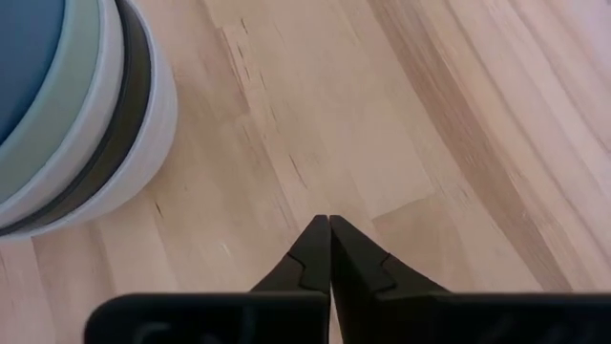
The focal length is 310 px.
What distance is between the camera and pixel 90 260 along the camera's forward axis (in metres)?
0.217

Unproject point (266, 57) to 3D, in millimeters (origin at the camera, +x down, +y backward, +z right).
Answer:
(-87, -230, -27)

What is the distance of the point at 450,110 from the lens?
21.0 cm

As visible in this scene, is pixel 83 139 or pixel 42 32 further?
pixel 83 139

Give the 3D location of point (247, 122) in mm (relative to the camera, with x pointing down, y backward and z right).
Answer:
(-37, -223, -40)

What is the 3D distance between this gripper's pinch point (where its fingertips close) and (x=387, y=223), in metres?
0.104

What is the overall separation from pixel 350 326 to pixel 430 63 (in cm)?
19.8

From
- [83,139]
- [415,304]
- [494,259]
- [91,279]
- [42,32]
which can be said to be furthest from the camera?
[91,279]

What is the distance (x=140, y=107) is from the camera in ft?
0.487

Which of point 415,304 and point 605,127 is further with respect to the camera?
point 605,127

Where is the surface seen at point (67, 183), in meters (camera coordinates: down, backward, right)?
(0.004, -0.127, -0.098)

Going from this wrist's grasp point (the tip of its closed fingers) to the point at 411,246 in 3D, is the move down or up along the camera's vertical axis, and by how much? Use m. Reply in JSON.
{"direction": "down", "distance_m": 0.027}

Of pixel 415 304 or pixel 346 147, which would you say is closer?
pixel 415 304

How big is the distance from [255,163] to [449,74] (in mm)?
149

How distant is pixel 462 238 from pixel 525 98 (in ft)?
0.342

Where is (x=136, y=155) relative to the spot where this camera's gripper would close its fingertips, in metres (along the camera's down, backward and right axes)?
(-0.028, -0.046, -0.094)

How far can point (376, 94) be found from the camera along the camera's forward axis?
21.7cm

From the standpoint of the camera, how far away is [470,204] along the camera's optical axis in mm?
199

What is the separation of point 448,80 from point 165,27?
8.56 inches

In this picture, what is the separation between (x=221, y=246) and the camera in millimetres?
210

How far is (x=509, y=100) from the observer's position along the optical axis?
0.207m

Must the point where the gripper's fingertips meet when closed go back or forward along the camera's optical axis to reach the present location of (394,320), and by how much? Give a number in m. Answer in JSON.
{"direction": "back", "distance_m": 0.058}

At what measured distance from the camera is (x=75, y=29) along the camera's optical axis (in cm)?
10.8

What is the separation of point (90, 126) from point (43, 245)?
6.33 inches

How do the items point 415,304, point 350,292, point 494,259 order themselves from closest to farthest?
1. point 415,304
2. point 350,292
3. point 494,259

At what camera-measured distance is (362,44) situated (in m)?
0.224

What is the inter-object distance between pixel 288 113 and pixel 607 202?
0.695ft
